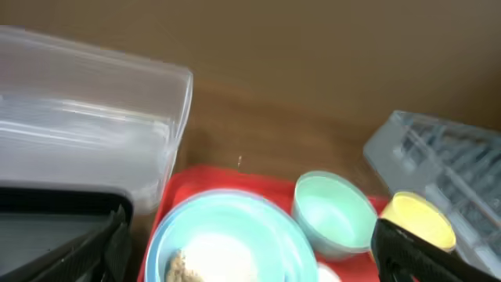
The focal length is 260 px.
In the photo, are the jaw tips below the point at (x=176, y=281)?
no
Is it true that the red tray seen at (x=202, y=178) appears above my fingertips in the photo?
yes
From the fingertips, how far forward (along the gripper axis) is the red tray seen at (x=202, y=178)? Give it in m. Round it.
roughly 0.23 m
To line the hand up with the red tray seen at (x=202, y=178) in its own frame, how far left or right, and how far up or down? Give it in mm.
left by 69 mm / down by 135 mm
